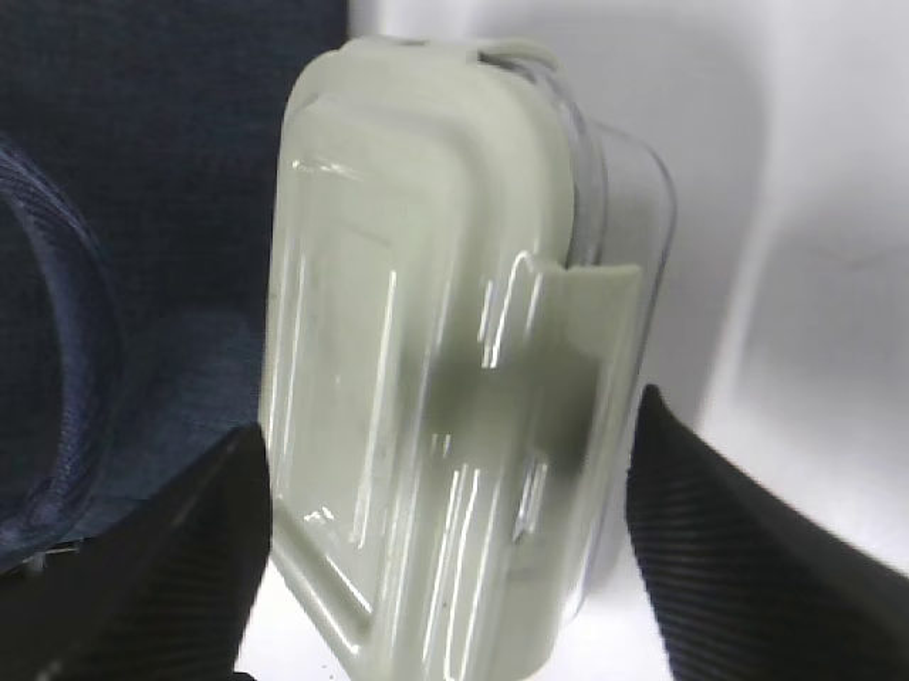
- the box at 442,426 relative to gripper: Left: 0.1 centimetres; up: 0.2 centimetres; forward: 0.8 centimetres
